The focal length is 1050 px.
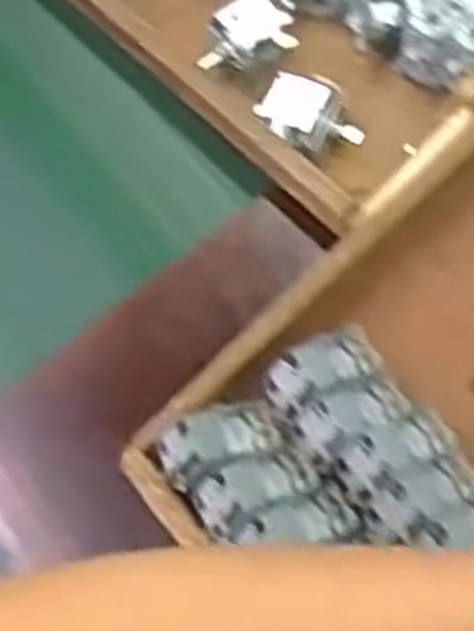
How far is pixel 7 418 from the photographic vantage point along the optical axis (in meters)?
0.575

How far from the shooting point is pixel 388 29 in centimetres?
57.8

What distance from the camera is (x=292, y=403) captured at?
475 mm

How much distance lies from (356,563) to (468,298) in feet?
0.700

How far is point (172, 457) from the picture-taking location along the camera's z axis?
1.578 feet

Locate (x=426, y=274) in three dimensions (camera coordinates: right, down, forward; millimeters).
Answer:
(94, -20, 518)

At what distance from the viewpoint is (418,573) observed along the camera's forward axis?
1.079ft

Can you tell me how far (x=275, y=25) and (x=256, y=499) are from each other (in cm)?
28.0

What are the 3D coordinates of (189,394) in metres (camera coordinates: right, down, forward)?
(-0.022, 0.037, 0.510)

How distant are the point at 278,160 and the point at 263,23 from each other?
9.1 cm

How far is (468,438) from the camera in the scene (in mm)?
500

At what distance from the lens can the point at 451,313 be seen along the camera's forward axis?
0.510 metres

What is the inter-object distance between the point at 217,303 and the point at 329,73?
0.493 ft

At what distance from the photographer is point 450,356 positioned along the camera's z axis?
50.5cm

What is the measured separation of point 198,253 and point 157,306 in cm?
3.6

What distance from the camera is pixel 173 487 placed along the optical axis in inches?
19.46

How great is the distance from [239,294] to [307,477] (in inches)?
4.87

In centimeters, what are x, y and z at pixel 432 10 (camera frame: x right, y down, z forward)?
(10.7, -16.8, 55.9)
